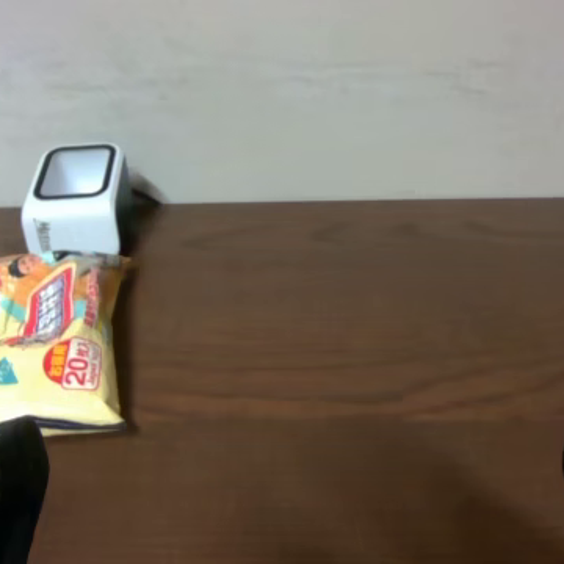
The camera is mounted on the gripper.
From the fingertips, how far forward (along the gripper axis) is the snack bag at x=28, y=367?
That'd be 7.0 in.
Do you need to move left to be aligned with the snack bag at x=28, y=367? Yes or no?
Yes.
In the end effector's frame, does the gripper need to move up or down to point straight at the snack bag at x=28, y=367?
Go down.
